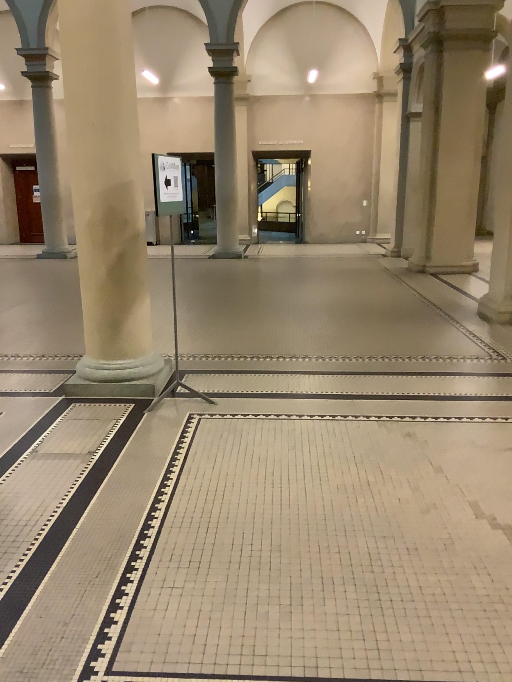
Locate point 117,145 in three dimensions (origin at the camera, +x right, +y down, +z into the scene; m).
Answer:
(-1.02, -1.44, 4.27)

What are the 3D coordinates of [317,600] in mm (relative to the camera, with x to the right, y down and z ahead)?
(242, 1021, 2305)

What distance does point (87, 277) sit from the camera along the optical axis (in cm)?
439

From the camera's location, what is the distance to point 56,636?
2136mm

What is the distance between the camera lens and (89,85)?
13.4ft

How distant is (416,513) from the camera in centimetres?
290

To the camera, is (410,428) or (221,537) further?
(410,428)

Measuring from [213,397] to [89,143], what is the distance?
2074 mm

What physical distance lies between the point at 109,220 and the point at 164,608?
116 inches

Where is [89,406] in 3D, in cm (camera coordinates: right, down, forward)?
(-123, 48, 433)

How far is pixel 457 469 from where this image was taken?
3.34 m

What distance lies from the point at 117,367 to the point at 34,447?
1.13 m

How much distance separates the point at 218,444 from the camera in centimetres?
369

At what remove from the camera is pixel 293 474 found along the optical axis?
10.8 feet

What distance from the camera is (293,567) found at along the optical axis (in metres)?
2.50

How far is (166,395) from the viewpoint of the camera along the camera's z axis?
14.7 ft

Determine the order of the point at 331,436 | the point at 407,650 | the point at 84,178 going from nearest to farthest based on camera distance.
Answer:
the point at 407,650
the point at 331,436
the point at 84,178

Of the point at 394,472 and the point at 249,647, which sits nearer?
the point at 249,647

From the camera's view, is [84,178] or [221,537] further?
[84,178]

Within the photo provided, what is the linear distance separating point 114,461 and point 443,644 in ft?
6.80

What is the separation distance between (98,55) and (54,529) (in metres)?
3.18

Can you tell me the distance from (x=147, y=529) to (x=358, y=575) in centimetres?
101

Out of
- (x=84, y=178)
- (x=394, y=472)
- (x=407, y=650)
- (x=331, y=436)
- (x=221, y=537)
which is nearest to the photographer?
(x=407, y=650)
